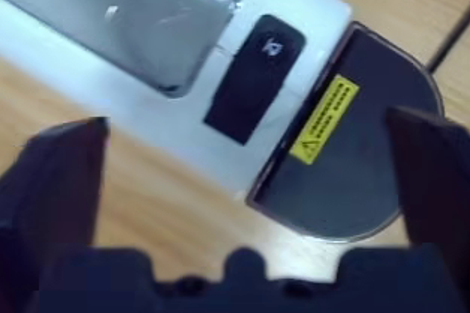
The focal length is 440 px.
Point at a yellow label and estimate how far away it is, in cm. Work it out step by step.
Location: (324, 122)
Edge pixels: (299, 159), (348, 80)
Size in pixels = √((348 - 299)² + (159 - 80)²) = 93 px
Physical size ≈ 4.5 cm
Distance from the camera = focal length · physical size / size in pixels = 440 · 4.5 / 93 = 21.3 cm
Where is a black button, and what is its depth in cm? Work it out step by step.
Location: (253, 78)
Edge pixels: (222, 132), (285, 25)
Size in pixels = √((285 - 222)² + (132 - 25)²) = 124 px
Physical size ≈ 4.7 cm
Distance from the camera = focal length · physical size / size in pixels = 440 · 4.7 / 124 = 16.7 cm
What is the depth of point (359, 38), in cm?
21.7
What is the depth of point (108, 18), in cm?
17.0
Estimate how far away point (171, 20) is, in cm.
16.8
